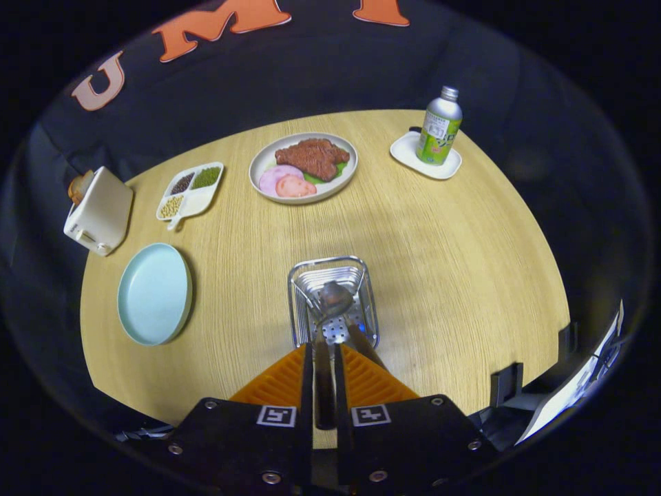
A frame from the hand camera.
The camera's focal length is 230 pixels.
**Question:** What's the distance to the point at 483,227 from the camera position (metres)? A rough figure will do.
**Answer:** About 0.32 metres

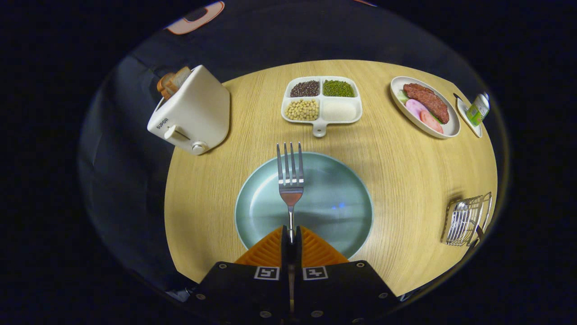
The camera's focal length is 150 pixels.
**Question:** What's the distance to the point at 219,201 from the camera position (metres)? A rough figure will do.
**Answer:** About 0.27 metres

